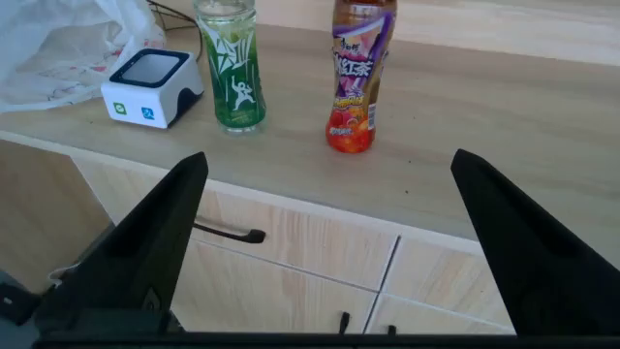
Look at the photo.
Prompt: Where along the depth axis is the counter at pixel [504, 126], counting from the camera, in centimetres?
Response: 45.1

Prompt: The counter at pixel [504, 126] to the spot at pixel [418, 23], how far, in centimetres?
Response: 30.5

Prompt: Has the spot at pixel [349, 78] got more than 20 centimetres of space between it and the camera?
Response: Yes

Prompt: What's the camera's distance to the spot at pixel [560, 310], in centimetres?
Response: 7.1

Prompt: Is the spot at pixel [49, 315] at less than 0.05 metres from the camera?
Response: No

